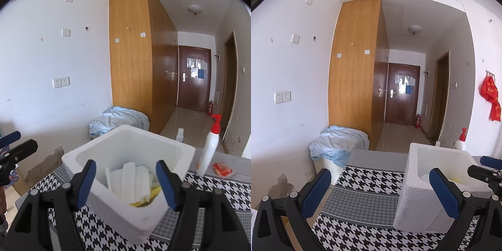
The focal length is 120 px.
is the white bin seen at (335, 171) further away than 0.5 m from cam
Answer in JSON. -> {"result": true}
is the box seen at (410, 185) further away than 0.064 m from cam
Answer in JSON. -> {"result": true}
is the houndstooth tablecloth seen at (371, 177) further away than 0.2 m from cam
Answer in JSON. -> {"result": true}
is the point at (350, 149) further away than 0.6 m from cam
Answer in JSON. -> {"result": true}
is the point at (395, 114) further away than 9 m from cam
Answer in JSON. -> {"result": false}
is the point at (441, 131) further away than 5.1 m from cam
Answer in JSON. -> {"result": false}
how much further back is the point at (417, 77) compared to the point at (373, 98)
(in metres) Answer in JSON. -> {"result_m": 1.99}
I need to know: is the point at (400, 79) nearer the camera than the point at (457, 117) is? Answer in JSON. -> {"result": false}
